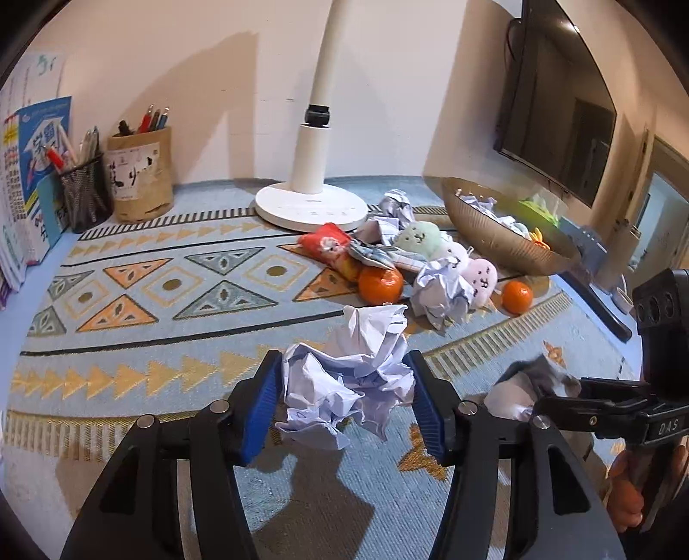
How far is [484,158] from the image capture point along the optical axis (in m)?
0.54

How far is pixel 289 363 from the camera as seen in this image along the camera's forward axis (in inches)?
4.49

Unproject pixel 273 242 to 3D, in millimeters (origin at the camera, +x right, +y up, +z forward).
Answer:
(-74, 49, 279)

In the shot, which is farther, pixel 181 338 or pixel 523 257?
pixel 523 257

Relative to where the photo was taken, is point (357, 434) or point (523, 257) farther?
point (523, 257)

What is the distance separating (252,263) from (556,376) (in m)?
0.26

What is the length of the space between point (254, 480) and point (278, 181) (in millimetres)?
416

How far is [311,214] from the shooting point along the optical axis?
0.31 metres

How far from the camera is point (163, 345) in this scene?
0.15 metres

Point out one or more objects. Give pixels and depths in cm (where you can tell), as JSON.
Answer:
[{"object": "white desk lamp", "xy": [311, 206], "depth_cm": 33.1}, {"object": "crumpled white paper ball", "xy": [349, 383]}, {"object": "patterned blue rug", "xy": [172, 284], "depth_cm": 20.1}, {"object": "dark television", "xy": [556, 107]}, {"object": "tan paper-wrapped pot", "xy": [139, 178], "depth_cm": 23.6}, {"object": "black mesh cup", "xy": [84, 189]}]

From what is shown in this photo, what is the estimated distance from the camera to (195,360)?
0.502 feet

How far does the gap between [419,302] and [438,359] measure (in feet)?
0.16

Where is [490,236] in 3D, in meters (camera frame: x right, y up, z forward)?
(0.188, 0.065, 0.292)

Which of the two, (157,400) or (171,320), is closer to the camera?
(157,400)

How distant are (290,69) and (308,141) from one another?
0.14 m

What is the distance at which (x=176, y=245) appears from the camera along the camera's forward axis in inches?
9.65

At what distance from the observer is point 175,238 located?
25.5cm

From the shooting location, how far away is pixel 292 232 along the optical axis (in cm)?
30.1
